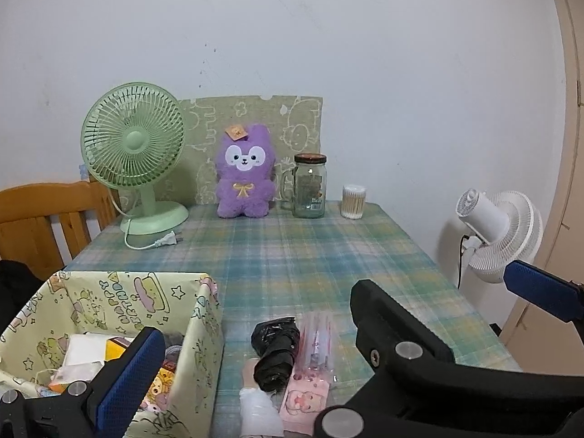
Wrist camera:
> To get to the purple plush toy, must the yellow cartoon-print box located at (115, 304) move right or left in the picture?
Right.
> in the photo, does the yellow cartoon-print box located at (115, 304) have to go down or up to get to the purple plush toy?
Up.
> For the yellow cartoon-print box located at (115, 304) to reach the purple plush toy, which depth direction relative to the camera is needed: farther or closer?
Farther.
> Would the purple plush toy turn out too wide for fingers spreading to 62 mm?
Yes.
